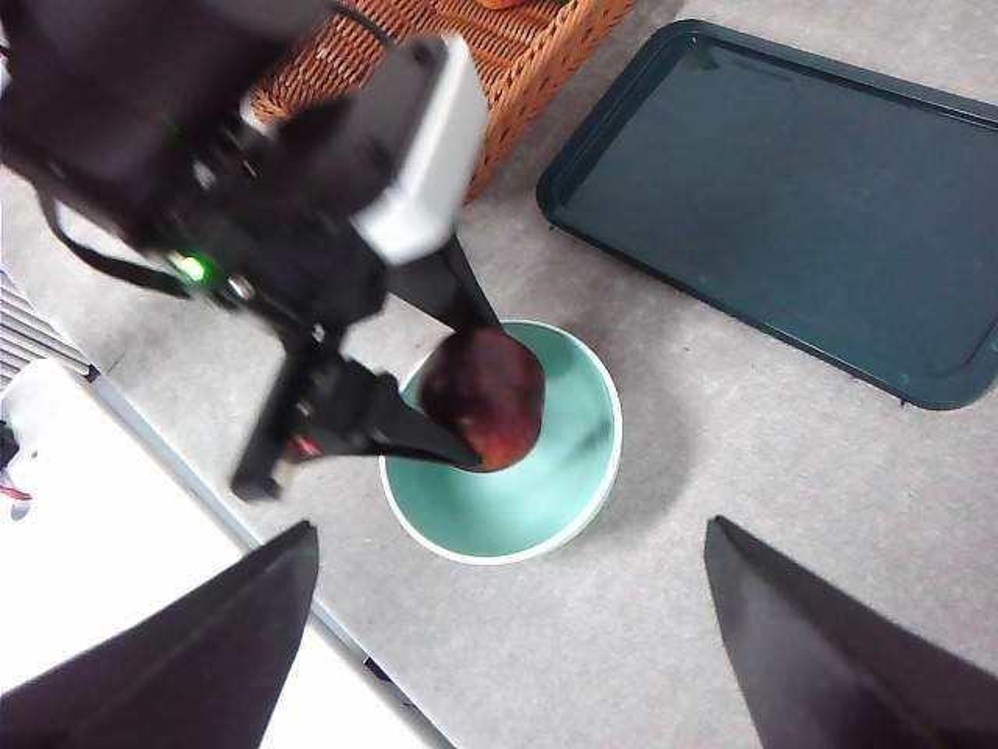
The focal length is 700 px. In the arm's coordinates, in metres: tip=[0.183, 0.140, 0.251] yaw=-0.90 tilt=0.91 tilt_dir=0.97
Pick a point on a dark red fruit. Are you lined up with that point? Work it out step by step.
Dark red fruit: pixel (484, 378)
Going straight down, the gripper lands at: (693, 667)
Gap right in the image ≈ -0.053 m
Gap up in the image ≈ 0.094 m
Image right, in the arm's axes = (cos(yaw), sin(yaw)) = (cos(-0.90), sin(-0.90)) = (0.622, -0.783)
Image up, in the arm's axes = (-sin(yaw), cos(yaw)) = (0.783, 0.622)
Move = gap right × image right + gap up × image up = -0.053 × (0.622, -0.783) + 0.094 × (0.783, 0.622) = (0.041, 0.100) m
Goal = tip + move = (0.183, 0.140) + (0.041, 0.100) = (0.224, 0.240) m
Distance to move = √(0.041² + 0.100²) = 0.108 m
Lined up (within 0.02 m)? 0.108 ≥ 0.02, so no
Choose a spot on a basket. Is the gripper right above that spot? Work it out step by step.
Basket: pixel (518, 69)
Going straight down, the gripper lands at: (693, 667)
Gap right in the image ≈ -0.053 m
Gap up in the image ≈ 0.315 m
Image right, in the arm's axes = (cos(yaw), sin(yaw)) = (cos(-0.90), sin(-0.90)) = (0.622, -0.783)
Image up, in the arm's axes = (-sin(yaw), cos(yaw)) = (0.783, 0.622)
Move = gap right × image right + gap up × image up = -0.053 × (0.622, -0.783) + 0.315 × (0.783, 0.622) = (0.214, 0.237) m
Goal = tip + move = (0.183, 0.140) + (0.214, 0.237) = (0.397, 0.377) m
Distance to move = √(0.214² + 0.237²) = 0.319 m
Lined up (within 0.02 m)? 0.319 ≥ 0.02, so no
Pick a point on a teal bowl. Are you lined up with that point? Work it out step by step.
Teal bowl: pixel (515, 514)
Going straight down, the gripper lands at: (693, 667)
Gap right in the image ≈ -0.079 m
Gap up in the image ≈ 0.074 m
Image right, in the arm's axes = (cos(yaw), sin(yaw)) = (cos(-0.90), sin(-0.90)) = (0.622, -0.783)
Image up, in the arm's axes = (-sin(yaw), cos(yaw)) = (0.783, 0.622)
Move = gap right × image right + gap up × image up = -0.079 × (0.622, -0.783) + 0.074 × (0.783, 0.622) = (0.009, 0.108) m
Goal = tip + move = (0.183, 0.140) + (0.009, 0.108) = (0.192, 0.248) m
Distance to move = √(0.009² + 0.108²) = 0.108 m
Lined up (within 0.02 m)? 0.108 ≥ 0.02, so no
